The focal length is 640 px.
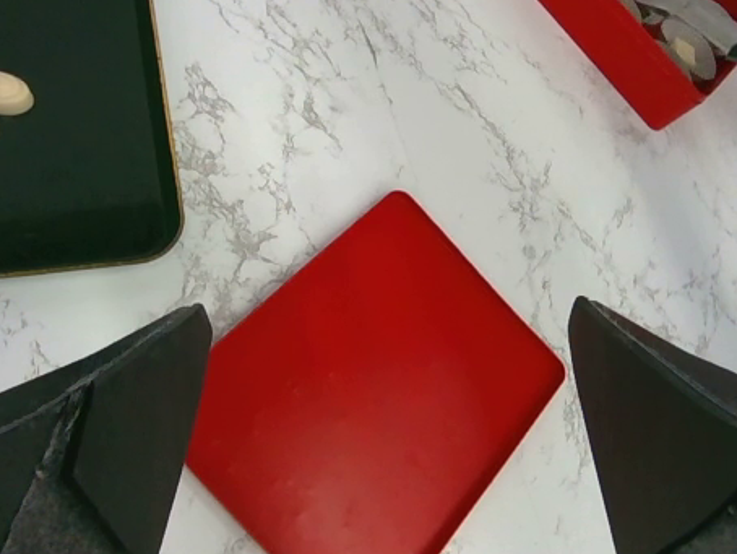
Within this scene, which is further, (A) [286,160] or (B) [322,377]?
(A) [286,160]

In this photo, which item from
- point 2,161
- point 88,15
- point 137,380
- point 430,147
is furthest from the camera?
point 430,147

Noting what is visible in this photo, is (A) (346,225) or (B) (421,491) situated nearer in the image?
(B) (421,491)

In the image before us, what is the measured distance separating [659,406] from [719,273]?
58.9 cm

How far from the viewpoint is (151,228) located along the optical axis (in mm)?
427

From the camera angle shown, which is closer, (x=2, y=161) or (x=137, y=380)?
(x=137, y=380)

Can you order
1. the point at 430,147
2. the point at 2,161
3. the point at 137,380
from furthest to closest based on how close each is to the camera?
the point at 430,147, the point at 2,161, the point at 137,380

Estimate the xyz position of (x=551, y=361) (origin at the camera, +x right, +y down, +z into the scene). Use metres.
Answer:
(0.144, 0.066, 0.500)

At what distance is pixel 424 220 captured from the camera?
0.50 m

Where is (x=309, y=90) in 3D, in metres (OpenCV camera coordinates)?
(-0.047, -0.150, 0.504)

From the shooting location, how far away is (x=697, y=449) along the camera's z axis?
8.7cm

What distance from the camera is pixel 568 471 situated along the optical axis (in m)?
0.48

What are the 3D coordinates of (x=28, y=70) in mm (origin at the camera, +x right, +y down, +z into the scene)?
(-231, -140, 429)

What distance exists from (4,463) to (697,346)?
60.0cm

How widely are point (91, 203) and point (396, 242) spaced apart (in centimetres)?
21.4

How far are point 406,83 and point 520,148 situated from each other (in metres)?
0.12

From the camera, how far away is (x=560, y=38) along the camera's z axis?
24.70 inches

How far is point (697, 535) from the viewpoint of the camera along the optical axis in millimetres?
88

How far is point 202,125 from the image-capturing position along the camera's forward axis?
46.3cm

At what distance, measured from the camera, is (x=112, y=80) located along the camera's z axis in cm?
44.8

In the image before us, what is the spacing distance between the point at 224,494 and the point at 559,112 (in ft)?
1.45

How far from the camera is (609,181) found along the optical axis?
591mm

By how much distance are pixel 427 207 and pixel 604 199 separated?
18.8cm
